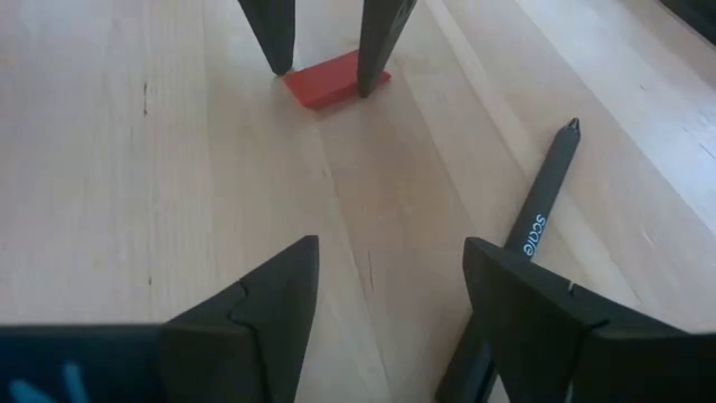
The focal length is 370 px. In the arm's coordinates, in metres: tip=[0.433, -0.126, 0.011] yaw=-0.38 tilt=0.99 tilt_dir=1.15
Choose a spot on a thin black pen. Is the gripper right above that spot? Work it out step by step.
Thin black pen: pixel (535, 228)
Spot straight below the gripper: (384, 288)
Offset right in the picture ≈ 0.056 m
Offset up in the picture ≈ 0.021 m
Picture right, in the arm's axes = (cos(yaw), sin(yaw)) = (cos(-0.38), sin(-0.38)) = (0.929, -0.371)
Picture up, in the arm's axes = (-sin(yaw), cos(yaw)) = (0.371, 0.929)
Move = offset right × picture right + offset up × picture up = 0.056 × (0.929, -0.371) + 0.021 × (0.371, 0.929) = (0.060, -0.001) m
Target = tip + move = (0.433, -0.126) + (0.060, -0.001) = (0.493, -0.127) m
Distance to move = √(0.060² + (-0.001)²) = 0.060 m
Lined up (within 0.02 m)? 0.060 ≥ 0.02, so no
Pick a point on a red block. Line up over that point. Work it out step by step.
Red block: pixel (333, 82)
Spot straight below the gripper: (384, 288)
Offset right in the picture ≈ -0.021 m
Offset up in the picture ≈ 0.096 m
Picture right, in the arm's axes = (cos(yaw), sin(yaw)) = (cos(-0.38), sin(-0.38)) = (0.929, -0.371)
Picture up, in the arm's axes = (-sin(yaw), cos(yaw)) = (0.371, 0.929)
Move = offset right × picture right + offset up × picture up = -0.021 × (0.929, -0.371) + 0.096 × (0.371, 0.929) = (0.016, 0.097) m
Target = tip + move = (0.433, -0.126) + (0.016, 0.097) = (0.449, -0.029) m
Distance to move = √(0.016² + 0.097²) = 0.098 m
Already lined up (within 0.02 m)? 0.098 ≥ 0.02, so no
